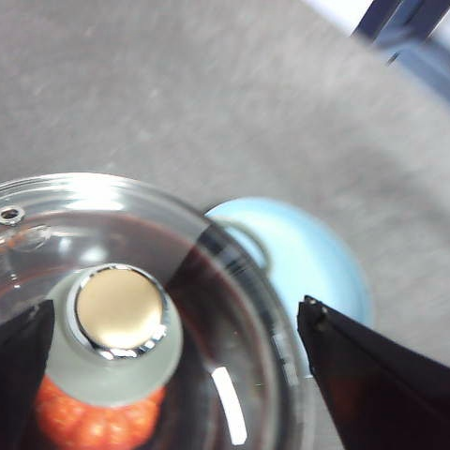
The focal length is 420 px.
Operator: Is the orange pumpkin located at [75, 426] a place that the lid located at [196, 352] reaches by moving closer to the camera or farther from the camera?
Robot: Closer
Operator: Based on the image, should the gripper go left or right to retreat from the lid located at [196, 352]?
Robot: Left
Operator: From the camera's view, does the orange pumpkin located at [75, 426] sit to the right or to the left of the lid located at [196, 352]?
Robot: Left
